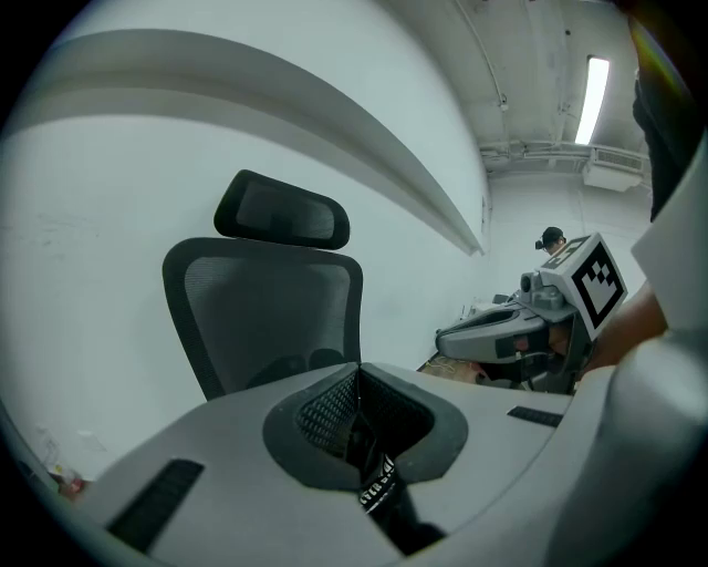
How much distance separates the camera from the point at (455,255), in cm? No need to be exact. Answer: approx. 152 centimeters
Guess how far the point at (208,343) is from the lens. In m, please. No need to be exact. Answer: approx. 0.24 meters
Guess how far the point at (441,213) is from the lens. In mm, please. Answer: approx. 1130 millimeters
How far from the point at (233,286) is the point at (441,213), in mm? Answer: approx. 1343 millimeters
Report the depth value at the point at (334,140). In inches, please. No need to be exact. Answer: approx. 19 inches
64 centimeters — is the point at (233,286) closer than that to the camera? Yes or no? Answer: yes
